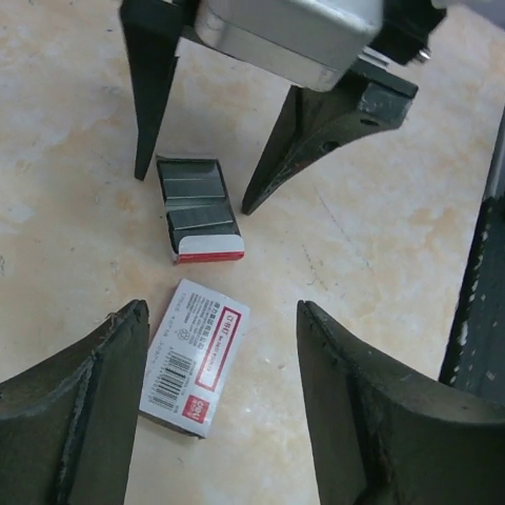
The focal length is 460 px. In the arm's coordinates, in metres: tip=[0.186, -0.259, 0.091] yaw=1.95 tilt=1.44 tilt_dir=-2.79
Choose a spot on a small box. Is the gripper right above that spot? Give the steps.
Small box: pixel (199, 334)
Going straight down, the gripper lands at: (181, 375)
Offset right in the picture ≈ 0.008 m
Offset up in the picture ≈ 0.020 m
Picture right, in the arm's axes = (cos(yaw), sin(yaw)) = (cos(1.95), sin(1.95)) = (-0.370, 0.929)
Picture up, in the arm's axes = (-sin(yaw), cos(yaw)) = (-0.929, -0.370)
Move = offset right · picture right + offset up · picture up = 0.008 · (-0.370, 0.929) + 0.020 · (-0.929, -0.370) = (-0.022, 0.000) m
New position = tip + move = (0.186, -0.259) + (-0.022, 0.000) = (0.164, -0.259) m
Length of the move = √((-0.022)² + 0.000²) = 0.022 m
Lined up (within 0.02 m)? 0.022 ≥ 0.02, so no
